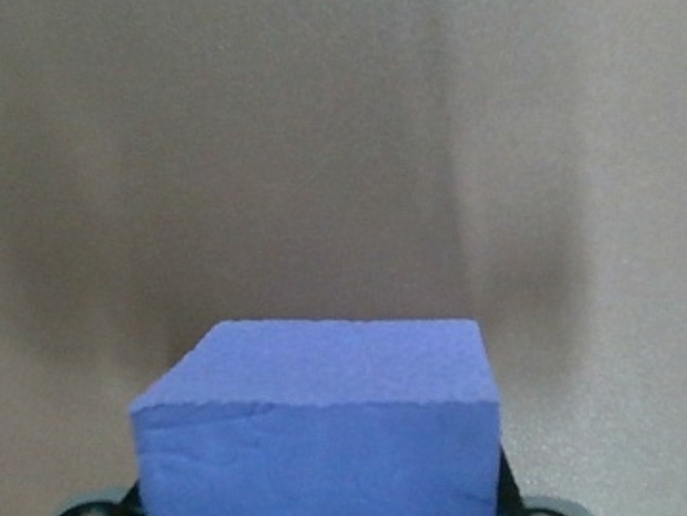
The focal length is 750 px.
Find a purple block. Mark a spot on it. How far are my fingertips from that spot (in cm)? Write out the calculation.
Where the fingertips would meet: at (339, 481), depth: about 16.4 cm
Purple block: at (317, 455), depth: about 11.0 cm
Forward = object depth - fingertip depth = 11.0 - 16.4 = -5.4 cm
Right of the fingertips: about 0.0 cm
Down from the fingertips: about -2.4 cm
Straight-line distance = sqrt(forward^2 + right^2 + down^2) = sqrt((-5.4)^2 + 0.0^2 + (-2.4)^2) = 5.9 cm
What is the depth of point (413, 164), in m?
0.168
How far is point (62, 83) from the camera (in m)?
0.170
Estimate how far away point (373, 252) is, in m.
0.170
